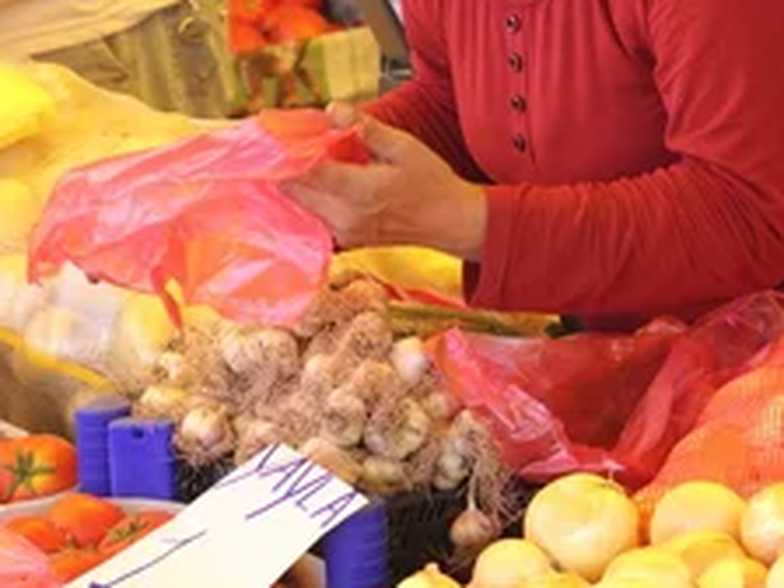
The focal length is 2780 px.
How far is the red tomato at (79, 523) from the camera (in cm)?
245.5
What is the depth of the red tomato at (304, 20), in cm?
486.7
